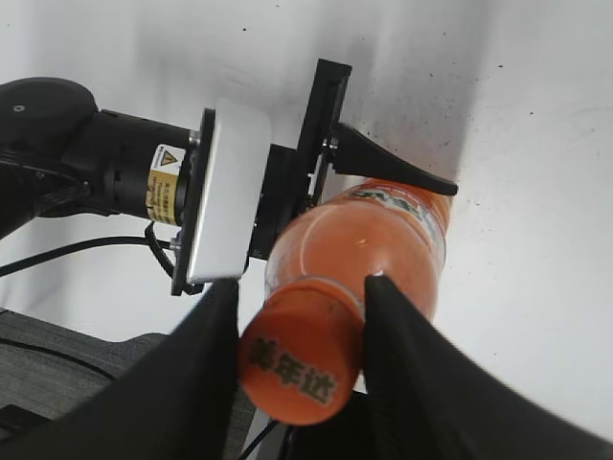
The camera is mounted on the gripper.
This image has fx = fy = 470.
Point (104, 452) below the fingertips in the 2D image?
yes
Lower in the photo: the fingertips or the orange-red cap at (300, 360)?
the orange-red cap at (300, 360)
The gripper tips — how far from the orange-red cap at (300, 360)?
16 mm
